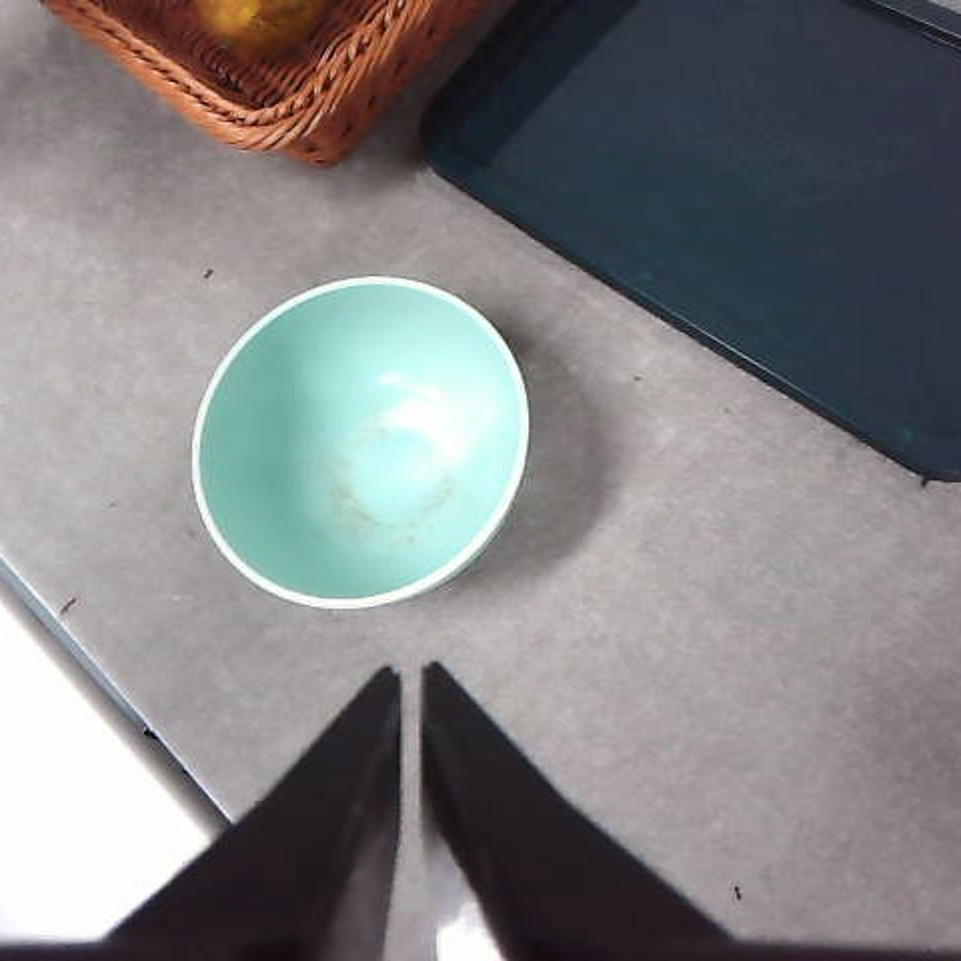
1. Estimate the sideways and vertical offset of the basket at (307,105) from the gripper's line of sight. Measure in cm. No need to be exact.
left 4 / up 8
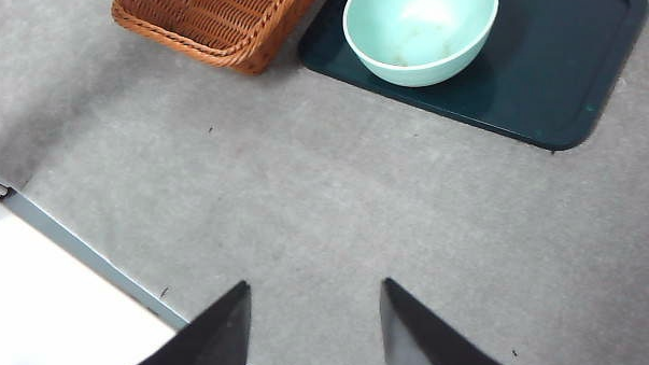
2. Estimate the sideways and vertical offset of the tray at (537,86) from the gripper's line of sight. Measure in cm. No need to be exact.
right 18 / up 0
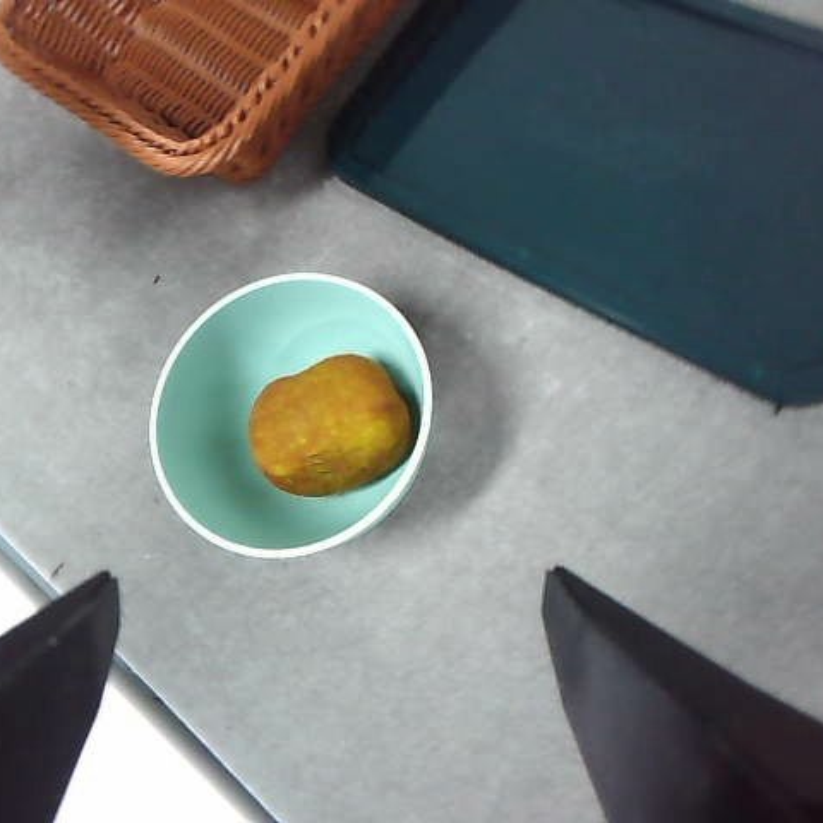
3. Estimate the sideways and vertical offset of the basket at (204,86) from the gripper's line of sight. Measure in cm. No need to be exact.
left 7 / up 8
